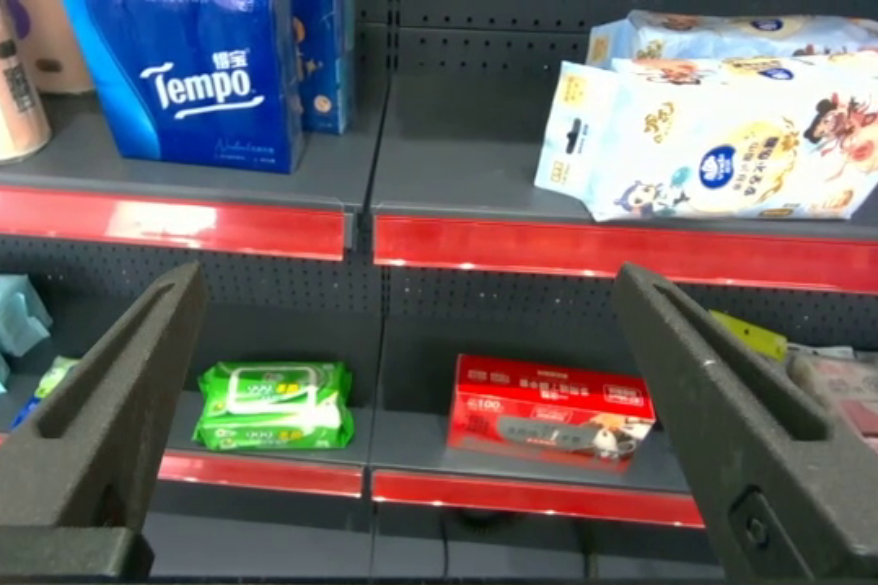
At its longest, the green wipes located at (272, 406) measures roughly 7.0 in.
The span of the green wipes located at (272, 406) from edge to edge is 4.4 in.
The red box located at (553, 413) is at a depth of 25.0 in.
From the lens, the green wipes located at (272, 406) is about 26.1 in away.
